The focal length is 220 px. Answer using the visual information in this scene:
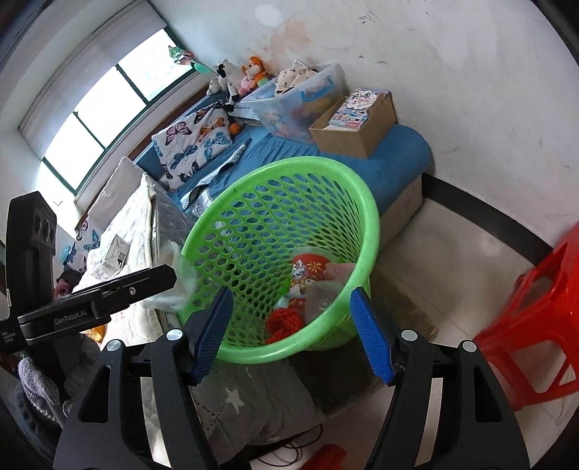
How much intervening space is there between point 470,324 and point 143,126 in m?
2.84

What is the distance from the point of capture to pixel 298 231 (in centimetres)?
41.1

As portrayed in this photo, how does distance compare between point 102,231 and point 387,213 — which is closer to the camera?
point 387,213

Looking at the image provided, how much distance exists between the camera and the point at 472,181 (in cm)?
57.2

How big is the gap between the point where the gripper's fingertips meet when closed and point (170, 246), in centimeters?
11.8

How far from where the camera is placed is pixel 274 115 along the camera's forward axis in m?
0.84

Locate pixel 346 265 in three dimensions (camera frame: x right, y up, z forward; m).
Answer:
(0.087, -0.051, 0.345)

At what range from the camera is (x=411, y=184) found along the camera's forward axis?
70.3 centimetres

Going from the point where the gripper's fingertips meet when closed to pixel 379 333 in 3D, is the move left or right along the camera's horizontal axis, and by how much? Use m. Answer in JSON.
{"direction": "right", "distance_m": 0.034}

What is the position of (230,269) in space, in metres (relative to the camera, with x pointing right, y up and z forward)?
(-0.104, -0.062, 0.369)

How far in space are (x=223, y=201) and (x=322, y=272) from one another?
0.21m

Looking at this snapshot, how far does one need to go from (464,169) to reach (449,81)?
314mm

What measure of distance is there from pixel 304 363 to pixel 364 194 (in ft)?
1.04

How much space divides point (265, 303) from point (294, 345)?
0.886 ft

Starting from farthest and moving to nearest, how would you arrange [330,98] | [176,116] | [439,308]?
[176,116]
[330,98]
[439,308]

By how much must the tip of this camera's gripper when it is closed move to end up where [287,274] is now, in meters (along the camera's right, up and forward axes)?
(-0.008, -0.051, 0.338)

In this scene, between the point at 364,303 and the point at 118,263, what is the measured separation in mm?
421

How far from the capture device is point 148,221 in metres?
0.38

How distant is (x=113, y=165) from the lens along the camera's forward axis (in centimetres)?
173.9

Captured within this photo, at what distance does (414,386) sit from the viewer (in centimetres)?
4.8

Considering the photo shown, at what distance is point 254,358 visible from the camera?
161 millimetres

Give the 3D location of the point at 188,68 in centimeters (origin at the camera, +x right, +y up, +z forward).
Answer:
(-113.4, 181.6, 177.0)

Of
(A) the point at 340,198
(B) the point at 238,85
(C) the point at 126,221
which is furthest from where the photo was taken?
(B) the point at 238,85

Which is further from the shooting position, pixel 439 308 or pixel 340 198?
pixel 439 308

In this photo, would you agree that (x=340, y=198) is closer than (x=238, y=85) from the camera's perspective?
Yes

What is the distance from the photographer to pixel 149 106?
175.4 cm

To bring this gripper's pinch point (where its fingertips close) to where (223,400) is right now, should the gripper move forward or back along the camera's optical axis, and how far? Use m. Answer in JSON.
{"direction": "forward", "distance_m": 0.032}
